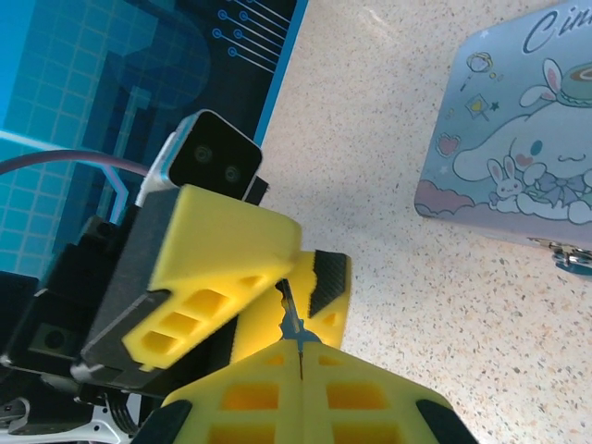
**Question:** Between the key located at [292, 315] and pixel [115, 212], which is at greater depth?
**Answer:** Pixel [115, 212].

**Question:** If I'm looking through this camera, how far away is pixel [129, 239]?
**Answer:** 0.118 metres.

**Question:** Can you tell how much farther the camera is from pixel [427, 69] than from pixel [568, 361]?
**Answer:** 0.160 metres.

**Question:** Out of pixel [497, 80] and pixel [405, 239], which is closer in?
**Answer:** Pixel [497, 80].

**Question:** Camera distance of pixel [349, 236]?
**Answer:** 0.417 metres.

